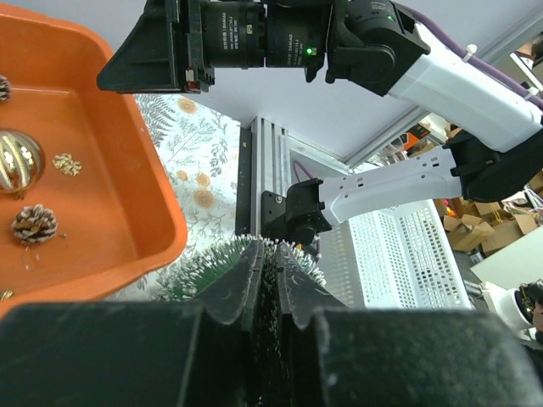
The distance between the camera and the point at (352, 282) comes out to 70.2 cm.
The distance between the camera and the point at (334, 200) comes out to 50.1 cm.
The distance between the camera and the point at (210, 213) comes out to 58.2 cm.
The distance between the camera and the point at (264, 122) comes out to 79.0 cm.
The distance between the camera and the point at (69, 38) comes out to 46.4 cm.
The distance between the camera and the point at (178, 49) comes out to 28.5 cm.
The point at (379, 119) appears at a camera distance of 80.1 cm.
